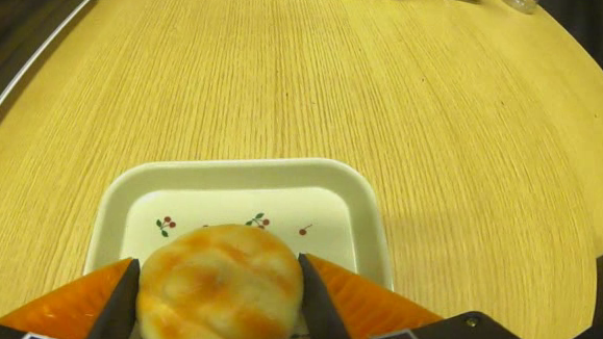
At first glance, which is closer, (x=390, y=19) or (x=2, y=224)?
(x=2, y=224)

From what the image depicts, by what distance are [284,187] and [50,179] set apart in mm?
165

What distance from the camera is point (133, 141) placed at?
0.220 meters

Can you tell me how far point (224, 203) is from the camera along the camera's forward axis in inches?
7.85

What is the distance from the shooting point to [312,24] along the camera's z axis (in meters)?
0.319

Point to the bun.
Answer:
(219, 310)

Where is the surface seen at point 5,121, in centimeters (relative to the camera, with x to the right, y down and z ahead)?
(-25.6, -4.2, 21.4)

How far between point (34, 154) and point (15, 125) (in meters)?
0.051

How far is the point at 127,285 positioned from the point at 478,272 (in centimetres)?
20.1

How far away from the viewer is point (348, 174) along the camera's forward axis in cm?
19.8

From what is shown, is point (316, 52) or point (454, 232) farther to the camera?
point (316, 52)

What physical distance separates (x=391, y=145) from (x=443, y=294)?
4.91 inches

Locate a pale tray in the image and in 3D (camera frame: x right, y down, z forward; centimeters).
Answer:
(231, 185), at (-4.1, 1.1, 20.2)

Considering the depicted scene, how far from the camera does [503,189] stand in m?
0.229

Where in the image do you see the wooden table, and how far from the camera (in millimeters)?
(273, 76), 272 millimeters

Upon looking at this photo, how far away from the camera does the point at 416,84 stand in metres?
0.285

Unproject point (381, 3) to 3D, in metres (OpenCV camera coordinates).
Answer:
(0.109, -0.222, 0.360)

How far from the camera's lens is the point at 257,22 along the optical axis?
1.021ft

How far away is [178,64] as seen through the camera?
267mm

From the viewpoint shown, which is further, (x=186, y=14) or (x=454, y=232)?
(x=186, y=14)
